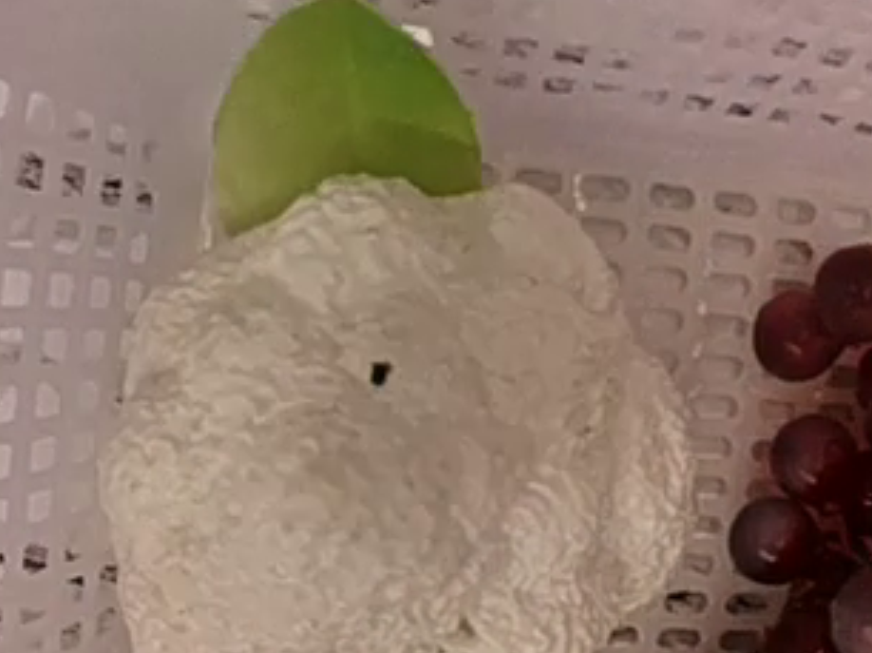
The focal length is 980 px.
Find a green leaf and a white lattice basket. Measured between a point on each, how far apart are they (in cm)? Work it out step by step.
Green leaf: at (331, 95), depth ≈ 16.8 cm
White lattice basket: at (776, 9), depth ≈ 16.2 cm
Gap across the image ≈ 8.1 cm
Depth gap = 16.8 - 16.2 = 0.6 cm
Straight-line distance = √(gap across the image² + depth gap²) = √(8.1² + 0.6²) = 8.1 cm
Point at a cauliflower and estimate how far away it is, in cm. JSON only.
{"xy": [397, 460], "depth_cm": 14.6}
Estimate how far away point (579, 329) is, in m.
0.156
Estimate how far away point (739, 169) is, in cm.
21.6
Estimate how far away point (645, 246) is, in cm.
21.8
